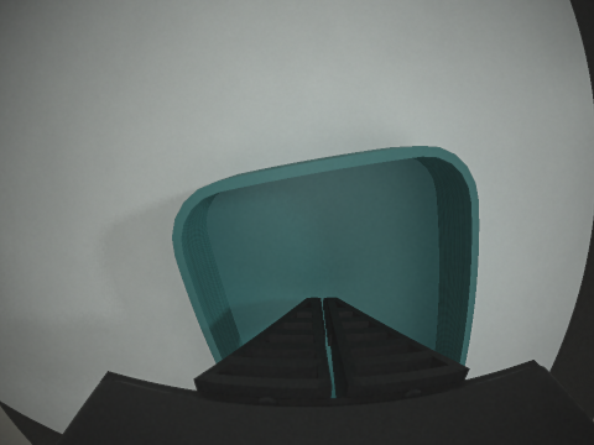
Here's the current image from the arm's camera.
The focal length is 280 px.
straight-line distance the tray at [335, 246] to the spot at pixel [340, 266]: 1.0 cm
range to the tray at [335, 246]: 12.2 cm
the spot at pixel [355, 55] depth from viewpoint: 10.4 cm
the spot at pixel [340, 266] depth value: 12.4 cm
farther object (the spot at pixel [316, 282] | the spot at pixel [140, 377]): the spot at pixel [140, 377]
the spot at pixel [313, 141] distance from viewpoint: 11.4 cm
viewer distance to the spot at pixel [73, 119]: 10.9 cm
